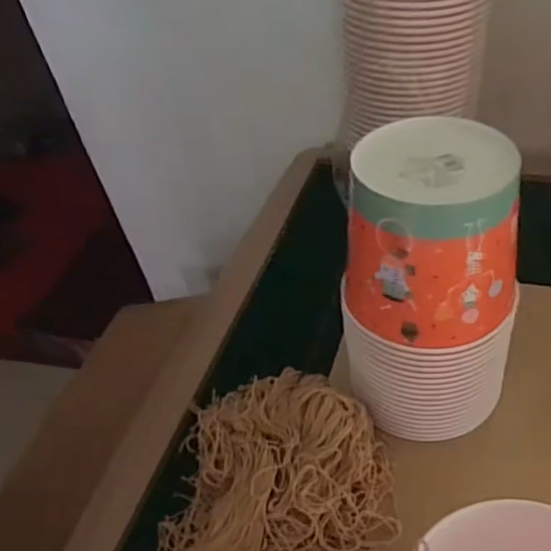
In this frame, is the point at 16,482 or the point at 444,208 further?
the point at 16,482

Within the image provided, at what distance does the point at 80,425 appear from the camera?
1076mm

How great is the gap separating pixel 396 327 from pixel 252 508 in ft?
0.639

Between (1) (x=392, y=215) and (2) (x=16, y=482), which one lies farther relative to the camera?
(2) (x=16, y=482)

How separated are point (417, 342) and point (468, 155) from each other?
15.4 cm

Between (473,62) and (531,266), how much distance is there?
1.063 ft

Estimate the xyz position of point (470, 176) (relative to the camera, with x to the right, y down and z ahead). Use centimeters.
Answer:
(14.9, -7.2, 44.1)

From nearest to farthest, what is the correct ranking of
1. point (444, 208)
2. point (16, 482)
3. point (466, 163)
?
point (444, 208) → point (466, 163) → point (16, 482)

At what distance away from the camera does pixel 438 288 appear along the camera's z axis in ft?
1.477

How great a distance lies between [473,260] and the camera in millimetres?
430

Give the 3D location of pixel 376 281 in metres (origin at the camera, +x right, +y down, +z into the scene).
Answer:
(0.084, 0.007, 0.480)

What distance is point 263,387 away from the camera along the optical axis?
585 mm

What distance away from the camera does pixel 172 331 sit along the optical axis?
1.225 meters

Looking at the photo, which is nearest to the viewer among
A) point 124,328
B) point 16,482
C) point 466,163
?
point 466,163

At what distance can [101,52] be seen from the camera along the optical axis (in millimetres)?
1163

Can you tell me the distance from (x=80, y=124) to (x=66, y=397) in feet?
1.620

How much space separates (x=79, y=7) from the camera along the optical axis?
110.0 cm

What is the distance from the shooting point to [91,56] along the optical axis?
1.153 meters

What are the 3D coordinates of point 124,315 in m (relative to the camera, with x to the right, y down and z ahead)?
(-0.291, 0.092, 1.244)

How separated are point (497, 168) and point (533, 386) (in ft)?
1.506

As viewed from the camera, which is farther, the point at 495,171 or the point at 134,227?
the point at 134,227

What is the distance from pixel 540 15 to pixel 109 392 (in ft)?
3.099

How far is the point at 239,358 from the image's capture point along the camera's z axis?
706 millimetres
